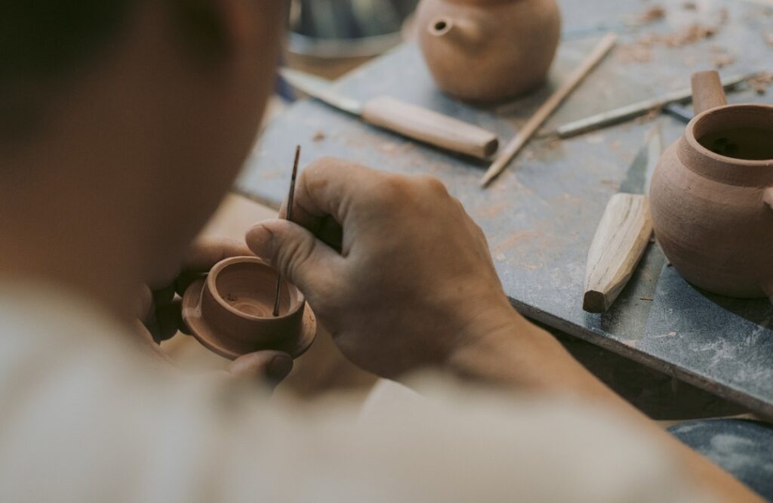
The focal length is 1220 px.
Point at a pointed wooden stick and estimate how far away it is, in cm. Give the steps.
Position in the image: (289, 219)
Opposite edges: (275, 315), (298, 146)
Apparent span = sqrt((298 - 275)**2 + (315 - 146)**2) = 171 px
Real span ~ 8.2 cm
Distance from the camera = focal length * real span / apparent span = 1220 * 8.2 / 171 = 58.5 cm
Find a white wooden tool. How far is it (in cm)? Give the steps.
Position in the image: (621, 230)
Opposite edges: (593, 311), (658, 127)
Apparent span = sqrt((658 - 593)**2 + (311 - 127)**2) = 195 px
Real span ~ 10.7 cm
Distance from the camera = focal length * real span / apparent span = 1220 * 10.7 / 195 = 66.9 cm
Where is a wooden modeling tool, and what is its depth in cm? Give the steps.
Position in the image: (401, 118)
Opposite edges: (280, 71), (496, 149)
Apparent span = sqrt((496 - 280)**2 + (149 - 71)**2) = 230 px
Real span ~ 15.0 cm
Distance from the camera = focal length * real span / apparent span = 1220 * 15.0 / 230 = 79.6 cm
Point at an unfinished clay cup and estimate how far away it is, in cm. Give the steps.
Position in the image: (247, 311)
Opposite edges: (184, 295), (315, 328)
Apparent span = sqrt((315 - 184)**2 + (328 - 295)**2) = 135 px
Real span ~ 6.9 cm
Distance from the camera = focal length * real span / apparent span = 1220 * 6.9 / 135 = 62.4 cm
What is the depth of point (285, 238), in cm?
58.3
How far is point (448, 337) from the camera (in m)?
0.554
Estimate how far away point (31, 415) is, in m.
0.401
